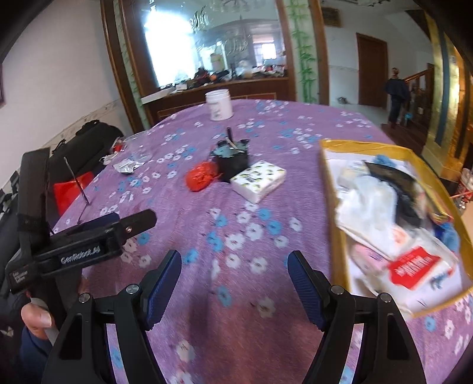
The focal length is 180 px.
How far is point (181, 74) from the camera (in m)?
1.274
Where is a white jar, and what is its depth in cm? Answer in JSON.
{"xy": [219, 105], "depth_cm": 56.7}
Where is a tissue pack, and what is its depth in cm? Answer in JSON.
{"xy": [259, 180], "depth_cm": 26.6}
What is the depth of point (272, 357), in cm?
11.4
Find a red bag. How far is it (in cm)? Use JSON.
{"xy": [201, 177], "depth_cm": 29.6}
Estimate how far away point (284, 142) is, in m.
0.396
